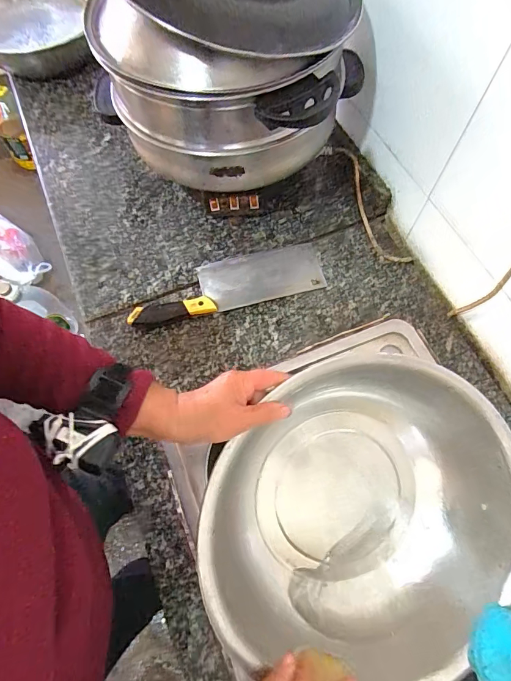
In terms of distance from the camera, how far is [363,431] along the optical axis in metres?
0.554

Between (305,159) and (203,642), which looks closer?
(203,642)

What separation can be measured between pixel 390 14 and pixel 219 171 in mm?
331

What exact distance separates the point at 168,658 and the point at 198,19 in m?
1.364

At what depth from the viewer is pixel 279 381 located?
42.1cm

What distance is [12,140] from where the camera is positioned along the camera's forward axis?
172.7 cm

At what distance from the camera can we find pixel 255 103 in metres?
0.459

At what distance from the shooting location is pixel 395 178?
26.28 inches

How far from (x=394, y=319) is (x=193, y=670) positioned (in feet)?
1.665

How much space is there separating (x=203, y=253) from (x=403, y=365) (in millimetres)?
369

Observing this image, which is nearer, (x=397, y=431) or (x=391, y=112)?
(x=397, y=431)

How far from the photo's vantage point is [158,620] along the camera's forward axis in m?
1.074

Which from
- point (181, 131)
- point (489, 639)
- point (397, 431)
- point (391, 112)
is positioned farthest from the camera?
point (391, 112)

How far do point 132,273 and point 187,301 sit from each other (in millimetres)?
115

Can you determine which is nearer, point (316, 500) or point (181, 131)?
point (181, 131)

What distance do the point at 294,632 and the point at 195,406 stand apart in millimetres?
324

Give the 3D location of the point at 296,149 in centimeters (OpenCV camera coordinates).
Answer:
(5.5, -25.8, 53.5)

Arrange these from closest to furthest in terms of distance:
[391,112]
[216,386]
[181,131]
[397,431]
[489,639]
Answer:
[489,639]
[216,386]
[181,131]
[397,431]
[391,112]

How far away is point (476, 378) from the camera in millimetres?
570

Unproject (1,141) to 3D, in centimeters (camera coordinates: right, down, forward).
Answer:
(-112.4, -88.1, 175.5)

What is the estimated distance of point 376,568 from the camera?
1.786 feet

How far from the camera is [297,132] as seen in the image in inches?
20.03

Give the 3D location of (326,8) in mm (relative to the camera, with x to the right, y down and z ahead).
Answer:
(88, -414, 494)
